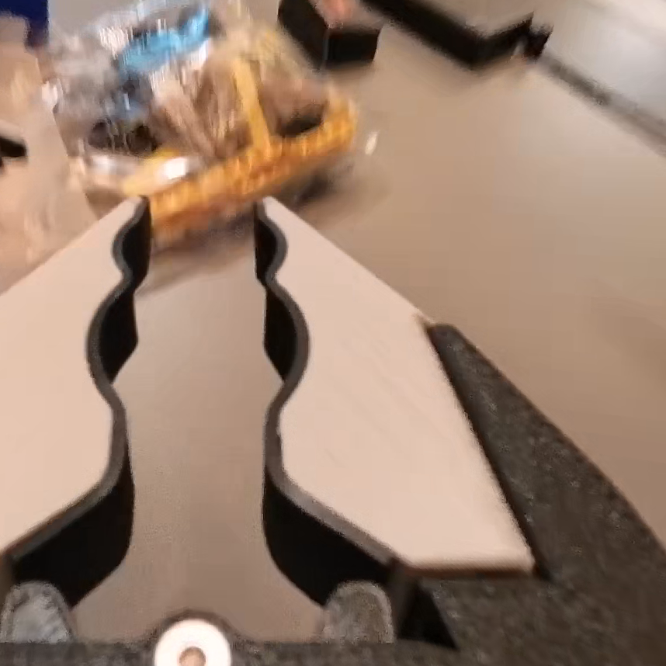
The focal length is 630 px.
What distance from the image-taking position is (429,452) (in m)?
0.081

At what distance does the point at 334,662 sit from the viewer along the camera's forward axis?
5.6cm

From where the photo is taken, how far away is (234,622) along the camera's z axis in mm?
188

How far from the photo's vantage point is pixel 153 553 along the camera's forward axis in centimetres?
19.1

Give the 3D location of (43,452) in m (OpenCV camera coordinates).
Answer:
(-0.035, 0.014, 0.072)

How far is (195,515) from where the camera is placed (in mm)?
201

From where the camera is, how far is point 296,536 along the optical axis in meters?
0.077

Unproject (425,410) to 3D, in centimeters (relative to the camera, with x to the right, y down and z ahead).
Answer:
(1.1, 1.0, 8.7)

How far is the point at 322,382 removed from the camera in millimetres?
88

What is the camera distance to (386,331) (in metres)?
0.099

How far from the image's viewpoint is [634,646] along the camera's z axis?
0.220 feet
